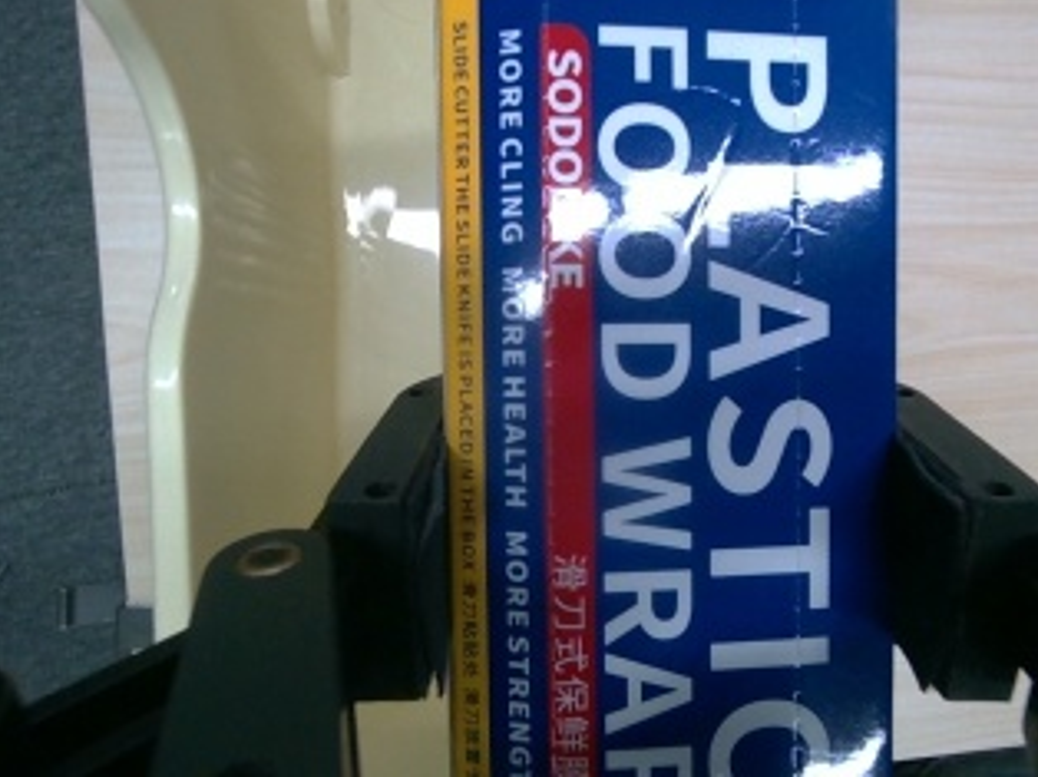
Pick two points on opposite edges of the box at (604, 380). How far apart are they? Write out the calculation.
Physical size ≈ 5.3 cm
Edge pixels: (447, 380), (890, 380)
Apparent size = 890 − 447 = 443 px
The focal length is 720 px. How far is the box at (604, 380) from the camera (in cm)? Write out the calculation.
Distance from the camera = focal length × physical size ÷ apparent size = 720 × 5.3 ÷ 443 = 8.6 cm
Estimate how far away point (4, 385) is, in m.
0.913
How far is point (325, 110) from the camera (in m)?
0.335
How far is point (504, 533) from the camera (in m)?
0.084
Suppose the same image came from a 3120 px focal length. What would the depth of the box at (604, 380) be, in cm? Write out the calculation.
Distance from the camera = focal length × physical size ÷ apparent size = 3120 × 5.3 ÷ 443 = 37.3 cm
